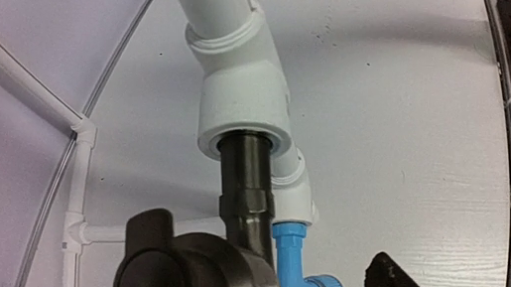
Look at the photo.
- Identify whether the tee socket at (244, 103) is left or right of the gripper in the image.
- Left, I think.
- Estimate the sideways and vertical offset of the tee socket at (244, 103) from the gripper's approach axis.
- Go 1.1 cm left and 3.3 cm up.
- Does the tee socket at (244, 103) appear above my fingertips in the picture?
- Yes.
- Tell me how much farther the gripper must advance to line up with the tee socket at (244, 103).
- 4.7 cm forward.
